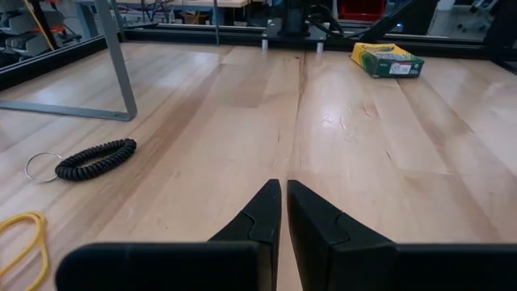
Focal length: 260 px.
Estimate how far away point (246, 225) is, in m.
0.067
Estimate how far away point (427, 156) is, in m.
0.234
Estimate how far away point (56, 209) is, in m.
0.181
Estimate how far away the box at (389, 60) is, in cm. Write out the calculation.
True size ≈ 10.9 cm
Opposite edges: (352, 59), (423, 61)
Size in pixels = √((423 - 352)² + (61 - 59)²) = 71 px
Distance from the camera = focal length × true size / size in pixels = 260 × 10.9 / 71 = 39.9 cm
